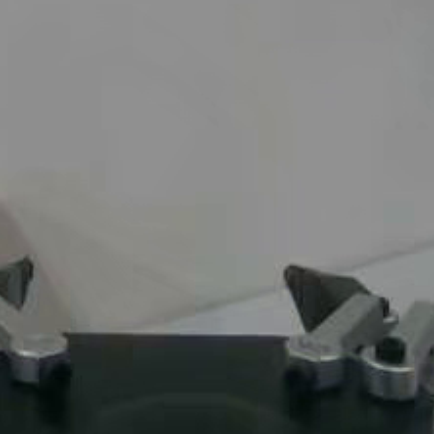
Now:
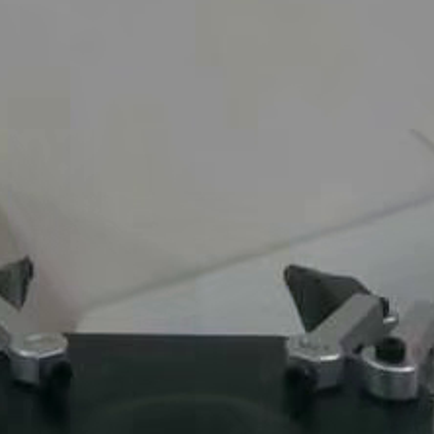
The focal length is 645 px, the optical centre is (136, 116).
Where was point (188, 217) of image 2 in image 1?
[210, 247]
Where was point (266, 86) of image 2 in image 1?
[294, 117]
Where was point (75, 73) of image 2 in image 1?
[100, 97]
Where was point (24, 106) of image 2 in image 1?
[48, 129]
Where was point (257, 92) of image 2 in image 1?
[284, 122]
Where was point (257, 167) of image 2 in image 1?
[282, 198]
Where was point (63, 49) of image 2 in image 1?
[89, 73]
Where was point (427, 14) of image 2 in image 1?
out of view
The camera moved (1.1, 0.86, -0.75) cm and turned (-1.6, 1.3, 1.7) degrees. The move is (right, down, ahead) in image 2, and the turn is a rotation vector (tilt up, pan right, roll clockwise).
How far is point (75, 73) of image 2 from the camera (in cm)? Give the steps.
Match in image 1: (100, 97)
Lens distortion: small
Corrected for the turn = (100, 97) rotated by (1.6, -1.3, -1.7) degrees = (84, 80)
Parallax in x = 84 - 75 = 9 px, too small to triangulate
Estimated depth ~ 71.3 cm
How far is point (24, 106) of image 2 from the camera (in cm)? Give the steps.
Match in image 1: (48, 129)
Lens distortion: small
Corrected for the turn = (48, 129) rotated by (1.6, -1.3, -1.7) degrees = (33, 114)
Parallax in x = 33 - 24 = 9 px, too small to triangulate
Estimated depth ~ 72.7 cm
